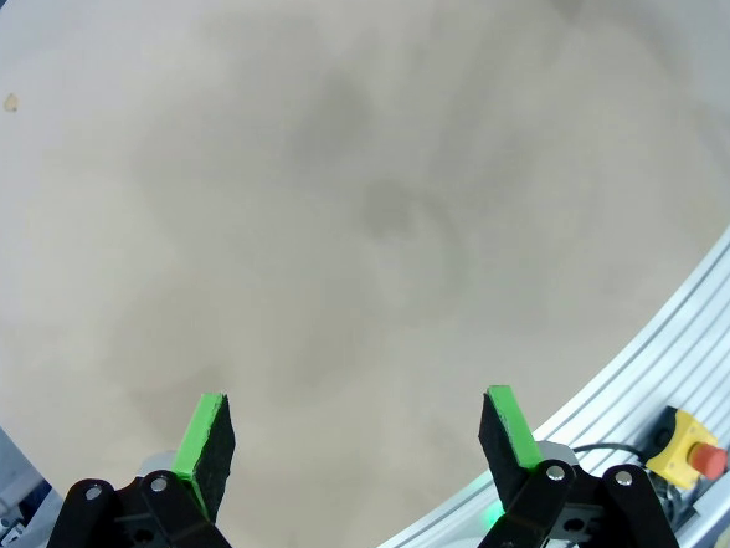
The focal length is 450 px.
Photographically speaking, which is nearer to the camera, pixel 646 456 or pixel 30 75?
pixel 30 75

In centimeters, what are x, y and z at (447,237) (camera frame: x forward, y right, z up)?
(29.5, 5.5, 2.4)

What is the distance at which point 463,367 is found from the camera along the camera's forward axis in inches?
12.14

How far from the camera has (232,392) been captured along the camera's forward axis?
0.31 metres

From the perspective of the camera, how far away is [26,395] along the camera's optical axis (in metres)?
0.32

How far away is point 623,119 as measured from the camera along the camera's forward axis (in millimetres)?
280

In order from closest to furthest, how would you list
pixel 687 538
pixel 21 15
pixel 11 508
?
pixel 21 15
pixel 687 538
pixel 11 508

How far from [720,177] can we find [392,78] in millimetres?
279

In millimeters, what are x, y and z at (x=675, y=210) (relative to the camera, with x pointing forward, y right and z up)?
(289, 241, 49)

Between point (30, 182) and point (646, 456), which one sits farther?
point (646, 456)

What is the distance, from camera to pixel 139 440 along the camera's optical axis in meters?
0.32

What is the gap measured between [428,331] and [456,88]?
0.543 feet

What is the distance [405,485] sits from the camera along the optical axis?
0.32 meters

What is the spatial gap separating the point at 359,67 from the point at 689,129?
0.860ft

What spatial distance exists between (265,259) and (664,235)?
0.30 meters

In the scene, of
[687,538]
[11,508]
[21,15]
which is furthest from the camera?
[11,508]

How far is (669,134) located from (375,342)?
0.28 m

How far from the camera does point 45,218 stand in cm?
29.7

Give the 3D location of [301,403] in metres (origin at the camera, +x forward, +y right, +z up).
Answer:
(0.314, -0.046, -0.093)

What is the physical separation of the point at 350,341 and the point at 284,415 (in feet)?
0.25

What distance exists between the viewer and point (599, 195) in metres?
0.29

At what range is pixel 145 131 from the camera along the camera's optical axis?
0.941 feet

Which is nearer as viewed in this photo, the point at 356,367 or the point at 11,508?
the point at 356,367
